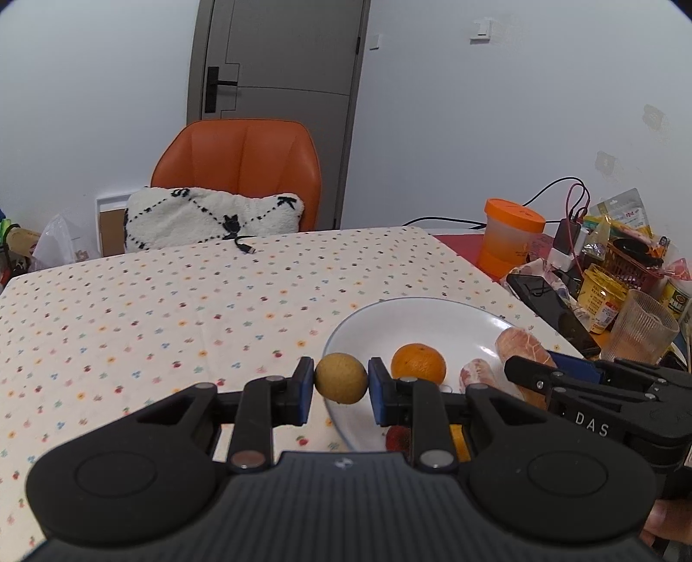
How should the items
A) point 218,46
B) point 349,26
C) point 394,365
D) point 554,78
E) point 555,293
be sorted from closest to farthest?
point 394,365 → point 555,293 → point 554,78 → point 218,46 → point 349,26

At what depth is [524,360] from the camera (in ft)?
0.602

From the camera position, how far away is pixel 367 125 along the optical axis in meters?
1.527

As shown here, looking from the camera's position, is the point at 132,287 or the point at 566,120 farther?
the point at 566,120

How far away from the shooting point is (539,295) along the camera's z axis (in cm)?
39.0

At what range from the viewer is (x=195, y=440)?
67 millimetres

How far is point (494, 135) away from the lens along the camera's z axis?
2.921 ft

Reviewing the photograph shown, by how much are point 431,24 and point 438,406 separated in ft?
4.825

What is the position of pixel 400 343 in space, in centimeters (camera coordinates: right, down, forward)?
(5.0, 4.8, 27.9)

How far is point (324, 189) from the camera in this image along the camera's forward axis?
1787mm

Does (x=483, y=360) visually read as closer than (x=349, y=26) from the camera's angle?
Yes

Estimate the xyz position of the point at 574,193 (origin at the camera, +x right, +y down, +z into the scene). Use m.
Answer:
(0.611, -0.253, 0.665)

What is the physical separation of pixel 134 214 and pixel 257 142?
1.266ft

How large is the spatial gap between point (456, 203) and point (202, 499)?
3.961 ft

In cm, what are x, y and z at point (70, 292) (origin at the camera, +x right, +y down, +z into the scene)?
(-33.7, 0.4, 29.0)

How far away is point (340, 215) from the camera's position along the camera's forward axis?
6.306 ft

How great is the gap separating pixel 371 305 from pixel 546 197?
2.630ft

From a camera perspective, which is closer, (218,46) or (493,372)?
(493,372)

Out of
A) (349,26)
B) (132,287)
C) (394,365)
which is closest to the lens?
(394,365)

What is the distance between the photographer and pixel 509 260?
17.63 inches

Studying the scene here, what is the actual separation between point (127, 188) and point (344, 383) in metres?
1.649

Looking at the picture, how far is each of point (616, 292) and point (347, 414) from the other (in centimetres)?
40.4

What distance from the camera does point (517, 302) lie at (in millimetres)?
374
